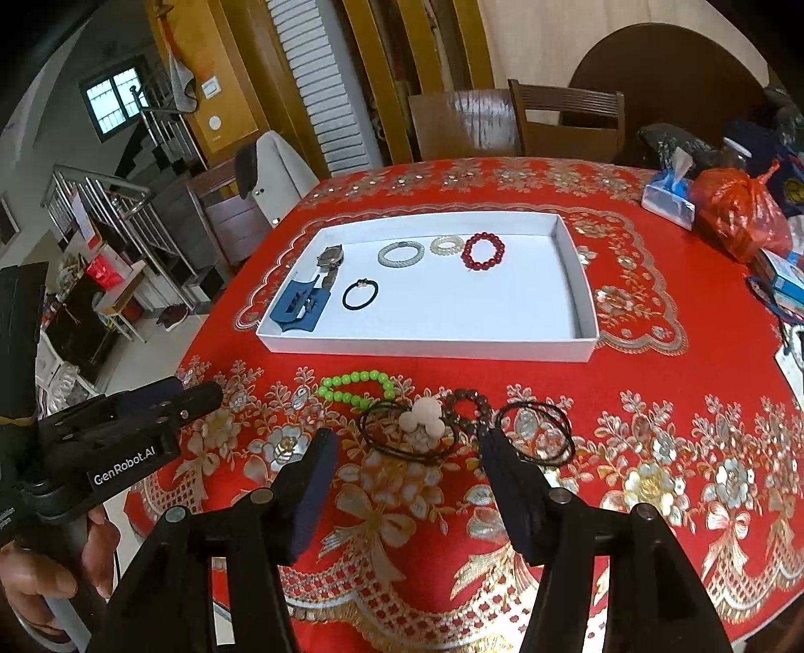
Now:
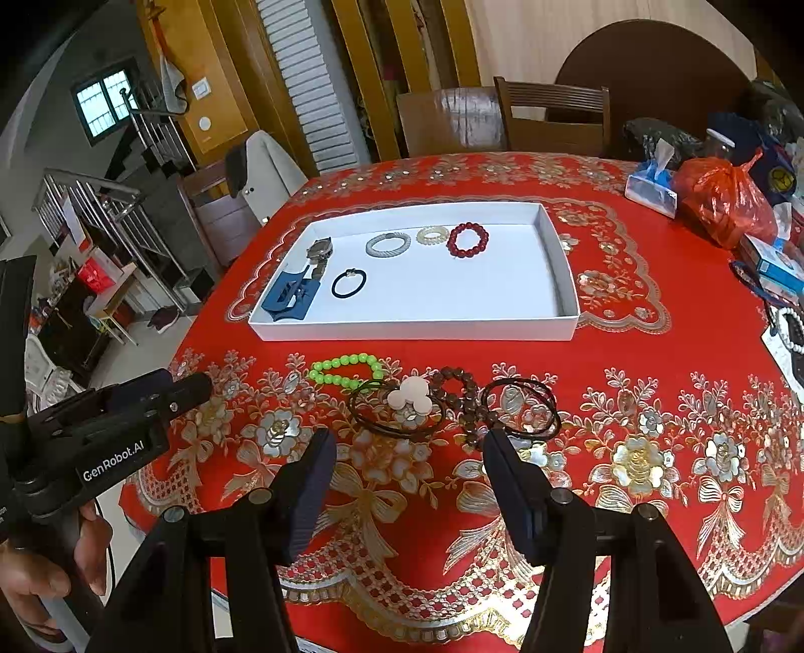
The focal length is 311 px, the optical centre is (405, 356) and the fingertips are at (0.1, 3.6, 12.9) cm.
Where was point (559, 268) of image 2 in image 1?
[576, 284]
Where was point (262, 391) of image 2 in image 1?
[269, 405]
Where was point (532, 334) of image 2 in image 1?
[548, 355]
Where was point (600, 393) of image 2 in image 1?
[615, 417]
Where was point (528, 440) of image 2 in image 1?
[541, 466]
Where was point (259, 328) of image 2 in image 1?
[267, 340]
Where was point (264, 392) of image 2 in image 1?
[271, 406]
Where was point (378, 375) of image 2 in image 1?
[389, 394]
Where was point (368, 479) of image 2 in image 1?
[377, 502]
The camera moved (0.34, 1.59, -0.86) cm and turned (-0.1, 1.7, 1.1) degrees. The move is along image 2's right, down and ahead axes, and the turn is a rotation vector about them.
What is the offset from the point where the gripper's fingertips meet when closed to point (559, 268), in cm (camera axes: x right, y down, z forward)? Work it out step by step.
In image 1: (576, 284)
Lens distortion: too large to triangulate
Depth by eye ~ 29.3 cm
Right of the camera ~ 16.4 cm
Down from the camera ~ -9.4 cm
From the fingertips = (right, down, depth) - fingertips = (16.4, -9.4, 29.3) - (0.1, 3.6, 12.9) = (16.3, -13.0, 16.4) cm
Between the fingers? no
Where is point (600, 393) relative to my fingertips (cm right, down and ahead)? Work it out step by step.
In image 1: (615, 417)
Lens distortion: too large to triangulate
Depth by eye ~ 22.3 cm
Right of the camera ~ 16.4 cm
Down from the camera ~ 3.1 cm
From the fingertips = (right, down, depth) - fingertips = (16.4, 3.1, 22.3) - (0.1, 3.6, 12.9) = (16.3, -0.5, 9.4) cm
Between the fingers? no
